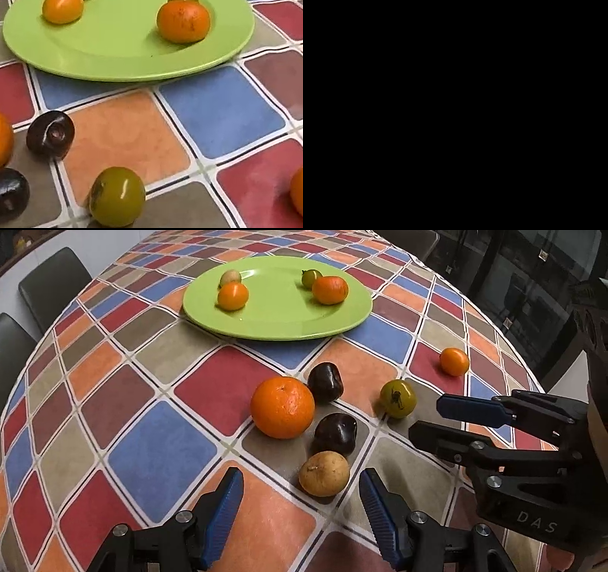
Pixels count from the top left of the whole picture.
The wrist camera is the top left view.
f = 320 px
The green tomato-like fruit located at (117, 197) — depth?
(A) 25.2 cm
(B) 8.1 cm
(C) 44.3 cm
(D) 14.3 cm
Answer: D
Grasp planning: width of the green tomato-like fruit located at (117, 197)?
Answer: 2.6 cm
